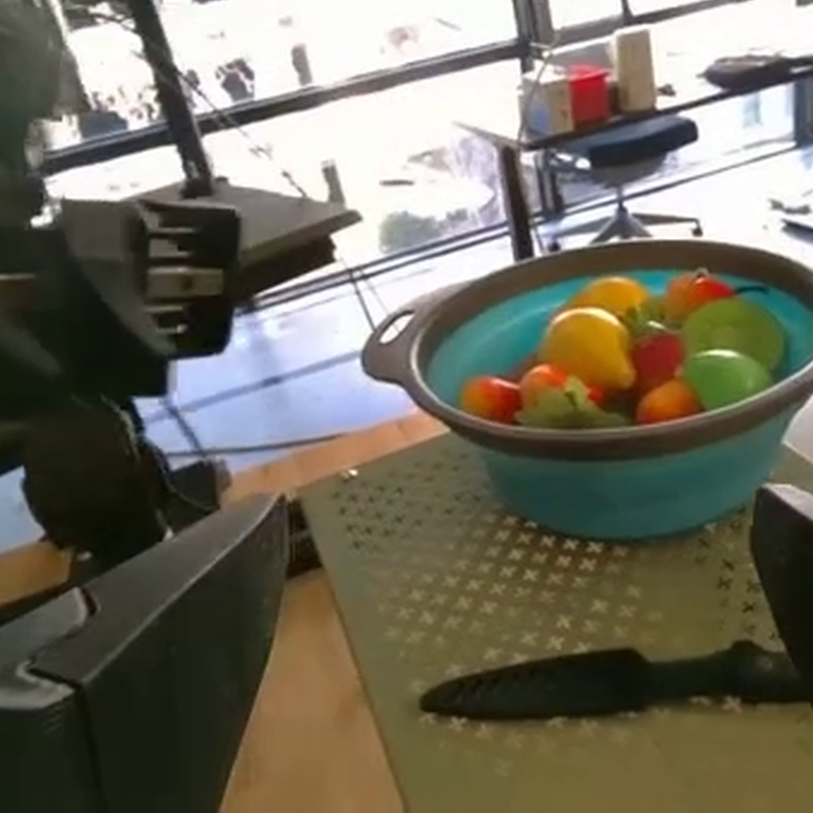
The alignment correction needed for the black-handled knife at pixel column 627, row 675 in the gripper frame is five centimetres right and fourteen centimetres down.
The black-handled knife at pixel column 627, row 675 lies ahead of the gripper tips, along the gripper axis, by thirteen centimetres.
